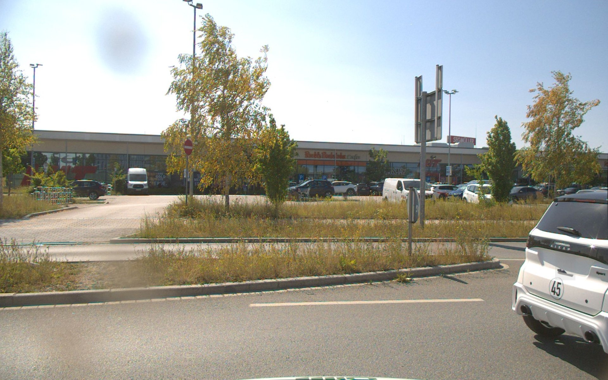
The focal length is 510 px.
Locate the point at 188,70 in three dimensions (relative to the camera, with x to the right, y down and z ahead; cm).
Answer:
(-505, -466, 2147)

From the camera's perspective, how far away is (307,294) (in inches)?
266

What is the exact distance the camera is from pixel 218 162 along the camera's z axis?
20102mm

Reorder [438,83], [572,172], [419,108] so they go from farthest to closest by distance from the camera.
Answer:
[572,172]
[419,108]
[438,83]

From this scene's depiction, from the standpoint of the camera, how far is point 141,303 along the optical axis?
6018 mm

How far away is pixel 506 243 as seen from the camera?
14.8ft

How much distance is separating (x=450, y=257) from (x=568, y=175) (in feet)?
54.0

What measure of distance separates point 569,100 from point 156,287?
21.6m

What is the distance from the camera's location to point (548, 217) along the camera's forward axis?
4.13m

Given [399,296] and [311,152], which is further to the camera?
[311,152]

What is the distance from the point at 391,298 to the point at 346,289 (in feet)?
2.34

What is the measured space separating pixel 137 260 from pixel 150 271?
153 centimetres

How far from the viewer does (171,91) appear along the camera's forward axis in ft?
69.0

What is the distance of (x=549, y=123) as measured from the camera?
75.1 feet

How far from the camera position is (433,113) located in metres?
15.5

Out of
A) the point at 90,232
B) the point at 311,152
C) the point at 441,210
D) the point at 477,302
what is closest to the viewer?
the point at 477,302

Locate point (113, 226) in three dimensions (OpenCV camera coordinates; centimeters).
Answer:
(-598, 115, 1567)

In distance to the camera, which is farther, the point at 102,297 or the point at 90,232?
the point at 90,232

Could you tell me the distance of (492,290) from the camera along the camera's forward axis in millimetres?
4617

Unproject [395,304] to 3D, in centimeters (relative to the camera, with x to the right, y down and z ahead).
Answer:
(108, 139, 633)

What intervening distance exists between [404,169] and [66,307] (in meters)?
70.8

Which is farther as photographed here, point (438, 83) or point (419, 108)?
point (419, 108)

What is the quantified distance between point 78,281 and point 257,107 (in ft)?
48.4
